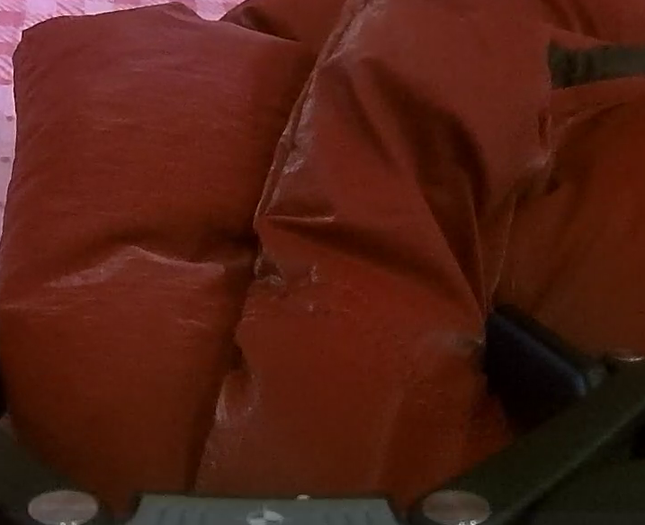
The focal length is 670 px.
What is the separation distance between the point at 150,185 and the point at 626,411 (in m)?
0.099

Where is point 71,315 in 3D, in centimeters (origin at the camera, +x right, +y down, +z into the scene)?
(-4.5, 1.0, 11.5)

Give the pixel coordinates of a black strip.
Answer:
(604, 67)

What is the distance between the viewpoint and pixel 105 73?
0.151 m

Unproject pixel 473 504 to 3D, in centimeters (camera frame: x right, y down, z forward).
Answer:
(1.6, 2.6, 6.7)

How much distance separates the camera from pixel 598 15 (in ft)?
0.870

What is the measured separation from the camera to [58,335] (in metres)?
0.113

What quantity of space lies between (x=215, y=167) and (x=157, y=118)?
19 mm

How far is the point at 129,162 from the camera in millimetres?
137

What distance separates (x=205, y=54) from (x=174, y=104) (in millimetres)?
20

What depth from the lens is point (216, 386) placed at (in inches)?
4.42

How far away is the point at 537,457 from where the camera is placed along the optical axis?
7.6 cm

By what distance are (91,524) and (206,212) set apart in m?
0.082

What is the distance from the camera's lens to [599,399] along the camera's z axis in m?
0.088

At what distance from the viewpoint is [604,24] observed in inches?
10.42
